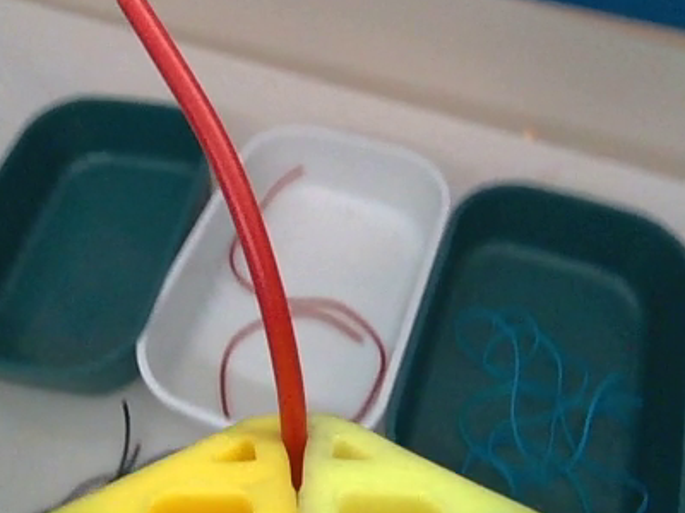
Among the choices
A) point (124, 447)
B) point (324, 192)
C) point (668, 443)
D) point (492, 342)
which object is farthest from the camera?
point (324, 192)

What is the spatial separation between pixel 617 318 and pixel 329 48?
1.125 ft

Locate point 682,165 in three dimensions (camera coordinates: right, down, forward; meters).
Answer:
(0.288, -0.079, 0.590)

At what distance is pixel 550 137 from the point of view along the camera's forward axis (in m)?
0.619

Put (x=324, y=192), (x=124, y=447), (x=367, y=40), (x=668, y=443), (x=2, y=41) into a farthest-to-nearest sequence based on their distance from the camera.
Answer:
(x=2, y=41) > (x=367, y=40) > (x=324, y=192) > (x=124, y=447) > (x=668, y=443)

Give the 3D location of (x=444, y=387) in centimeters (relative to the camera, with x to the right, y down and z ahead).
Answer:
(6.9, 8.9, 47.6)

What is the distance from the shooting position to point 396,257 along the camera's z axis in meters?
0.534

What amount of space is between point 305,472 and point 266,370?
1.352 feet

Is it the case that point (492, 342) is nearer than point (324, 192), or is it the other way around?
point (492, 342)

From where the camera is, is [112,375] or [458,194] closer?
[112,375]

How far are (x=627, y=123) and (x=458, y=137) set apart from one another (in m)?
0.139

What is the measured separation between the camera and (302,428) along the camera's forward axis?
85 millimetres

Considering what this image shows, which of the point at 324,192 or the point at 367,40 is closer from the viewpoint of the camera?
the point at 324,192

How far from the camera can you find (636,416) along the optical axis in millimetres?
463

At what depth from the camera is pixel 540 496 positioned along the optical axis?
1.433 ft

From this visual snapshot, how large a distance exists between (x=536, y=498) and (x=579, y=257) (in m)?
0.183

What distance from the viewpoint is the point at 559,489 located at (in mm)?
439

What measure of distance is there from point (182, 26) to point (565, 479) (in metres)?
0.540

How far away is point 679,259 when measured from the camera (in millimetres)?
469

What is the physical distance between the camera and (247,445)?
8.3cm

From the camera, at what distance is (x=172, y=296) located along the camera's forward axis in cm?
44.7

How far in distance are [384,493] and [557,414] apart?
0.423 m

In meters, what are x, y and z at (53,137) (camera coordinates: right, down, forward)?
(-0.244, -0.100, 0.546)
